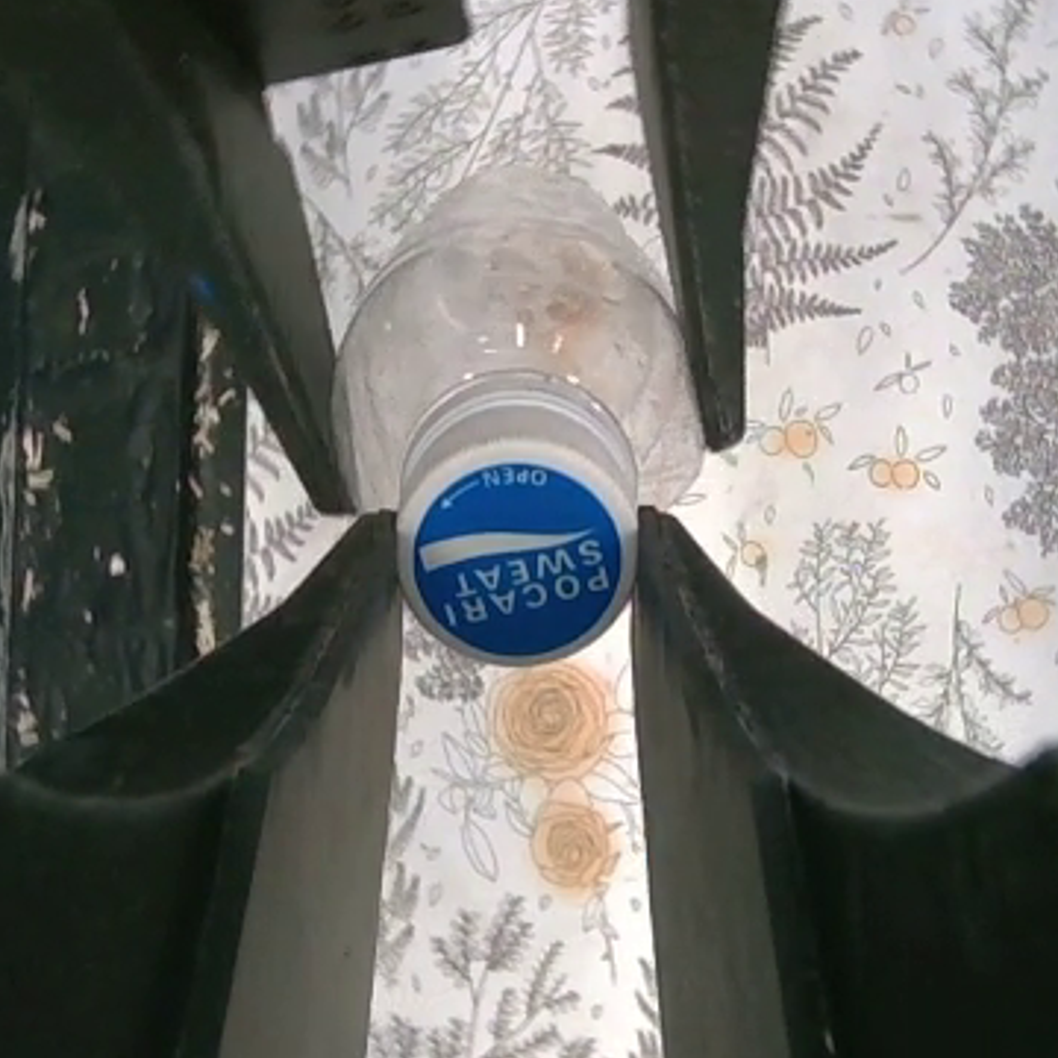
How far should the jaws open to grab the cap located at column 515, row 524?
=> From the image, the width of the cap located at column 515, row 524 is estimated at 2.8 cm.
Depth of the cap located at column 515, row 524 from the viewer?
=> Relative to the camera, the cap located at column 515, row 524 sits at a depth of 13.3 cm.
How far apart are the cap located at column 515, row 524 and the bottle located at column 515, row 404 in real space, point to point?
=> The cap located at column 515, row 524 and the bottle located at column 515, row 404 sit about 1.8 cm from each other.
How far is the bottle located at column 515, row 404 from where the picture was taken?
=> Along the camera's viewing axis, the bottle located at column 515, row 404 is 14.5 cm out.
